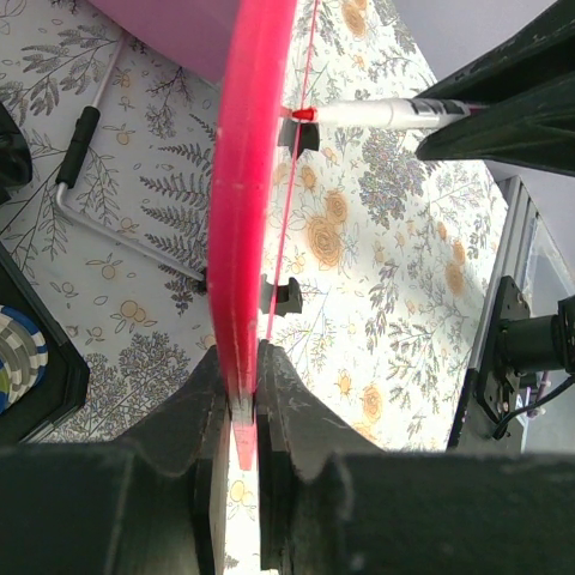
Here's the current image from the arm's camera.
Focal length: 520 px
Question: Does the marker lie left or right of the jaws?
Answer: right

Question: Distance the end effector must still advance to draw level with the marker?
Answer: 2.8in

